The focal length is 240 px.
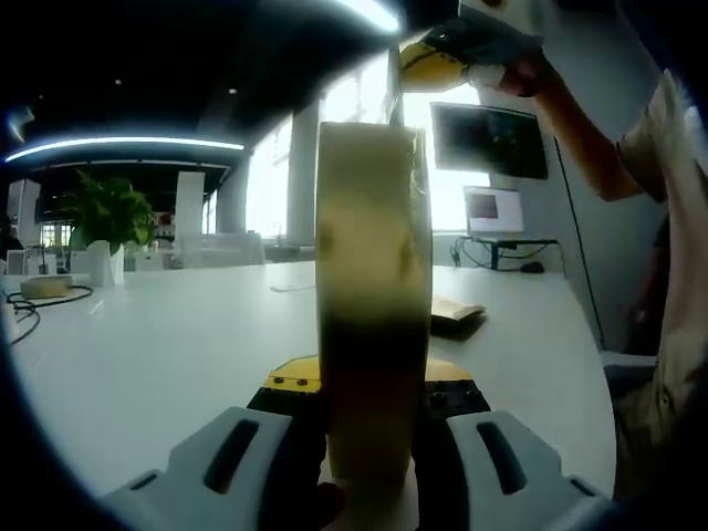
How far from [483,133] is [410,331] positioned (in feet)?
3.74

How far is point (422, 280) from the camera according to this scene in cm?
7.3

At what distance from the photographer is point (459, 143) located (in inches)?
35.01

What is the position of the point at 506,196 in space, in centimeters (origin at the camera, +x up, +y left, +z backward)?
(34.4, -79.7, -107.4)

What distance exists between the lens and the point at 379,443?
7.2 centimetres

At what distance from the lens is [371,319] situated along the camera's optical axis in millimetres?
73

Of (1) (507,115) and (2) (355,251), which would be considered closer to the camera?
(2) (355,251)

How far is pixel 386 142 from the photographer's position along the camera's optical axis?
0.07m

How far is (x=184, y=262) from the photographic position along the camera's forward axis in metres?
0.98

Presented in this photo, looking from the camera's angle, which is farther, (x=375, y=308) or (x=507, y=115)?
(x=507, y=115)

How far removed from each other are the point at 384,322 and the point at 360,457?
6.3cm

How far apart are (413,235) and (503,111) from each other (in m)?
1.26

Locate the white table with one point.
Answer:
[155,354]

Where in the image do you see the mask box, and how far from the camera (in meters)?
(374, 310), 0.073 meters

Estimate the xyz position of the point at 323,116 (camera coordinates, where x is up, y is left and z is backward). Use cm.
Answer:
(188.1, 48.5, -266.6)

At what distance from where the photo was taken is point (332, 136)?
7.2 cm

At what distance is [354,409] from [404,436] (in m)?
0.02

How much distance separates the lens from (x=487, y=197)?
1079 millimetres
